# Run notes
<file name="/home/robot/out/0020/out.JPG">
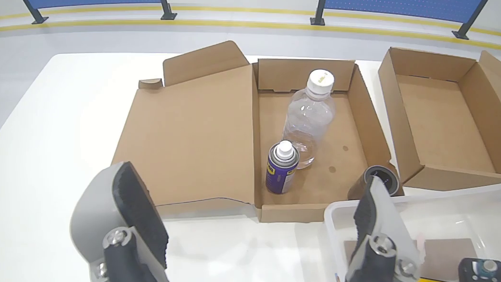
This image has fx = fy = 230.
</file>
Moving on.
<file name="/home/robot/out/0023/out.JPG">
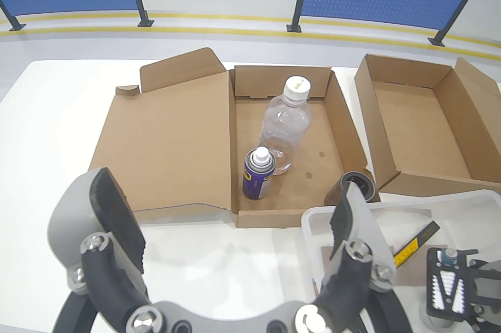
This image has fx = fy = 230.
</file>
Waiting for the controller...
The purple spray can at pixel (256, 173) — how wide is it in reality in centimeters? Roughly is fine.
4 cm
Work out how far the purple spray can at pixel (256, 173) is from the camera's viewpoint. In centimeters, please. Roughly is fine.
32 cm
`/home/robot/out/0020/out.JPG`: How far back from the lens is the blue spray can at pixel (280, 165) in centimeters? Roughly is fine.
32 cm
